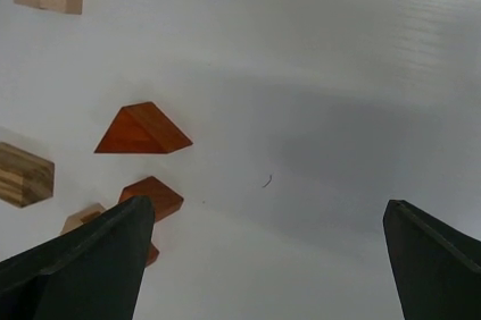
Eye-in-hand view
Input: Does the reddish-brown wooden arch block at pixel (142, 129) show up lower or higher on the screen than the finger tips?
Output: higher
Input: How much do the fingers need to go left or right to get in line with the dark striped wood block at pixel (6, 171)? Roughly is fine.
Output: 19cm left
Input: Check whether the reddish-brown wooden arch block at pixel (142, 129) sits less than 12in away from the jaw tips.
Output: yep
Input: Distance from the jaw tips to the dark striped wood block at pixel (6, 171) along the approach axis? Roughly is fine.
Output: 12cm
